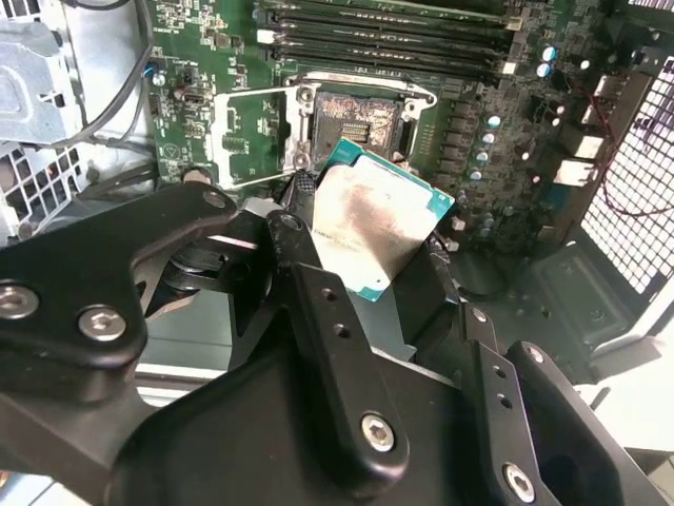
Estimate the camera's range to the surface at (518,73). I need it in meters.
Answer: Approximately 0.270 meters.
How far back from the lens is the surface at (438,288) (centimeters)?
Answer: About 13.0 centimeters.
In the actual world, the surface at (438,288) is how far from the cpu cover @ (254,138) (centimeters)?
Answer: roughly 21.3 centimeters
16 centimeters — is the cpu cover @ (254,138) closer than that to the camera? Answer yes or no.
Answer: No.
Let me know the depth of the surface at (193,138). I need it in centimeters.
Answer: About 30.1 centimeters.
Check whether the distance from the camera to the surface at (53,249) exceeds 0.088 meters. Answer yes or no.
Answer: No.
